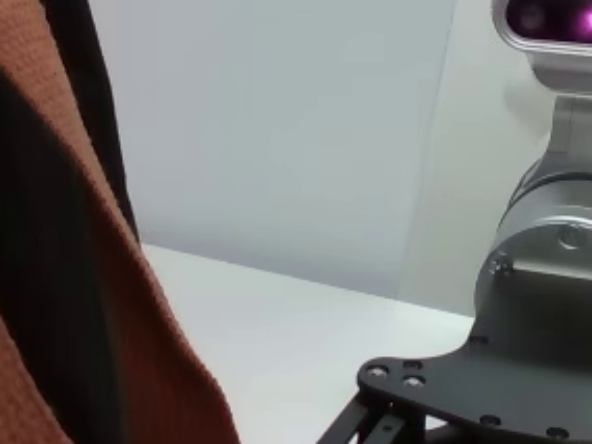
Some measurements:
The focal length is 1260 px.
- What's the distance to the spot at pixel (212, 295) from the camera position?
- It's 79.3 centimetres away.
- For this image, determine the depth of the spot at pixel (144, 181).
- Somewhere near 88.9 centimetres.
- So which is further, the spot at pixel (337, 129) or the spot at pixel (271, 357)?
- I think the spot at pixel (337, 129).
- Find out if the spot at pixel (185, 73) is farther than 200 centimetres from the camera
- no
